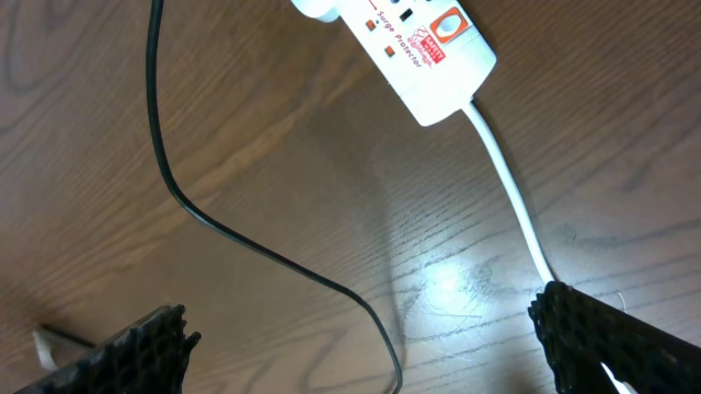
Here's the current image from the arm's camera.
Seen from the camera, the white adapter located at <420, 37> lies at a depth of 9.3 inches.
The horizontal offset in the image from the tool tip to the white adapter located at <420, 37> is 1.9 inches right.
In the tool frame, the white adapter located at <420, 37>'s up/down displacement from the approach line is 2.7 inches up.
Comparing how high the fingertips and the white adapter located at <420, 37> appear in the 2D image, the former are lower.
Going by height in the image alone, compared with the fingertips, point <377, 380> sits lower.
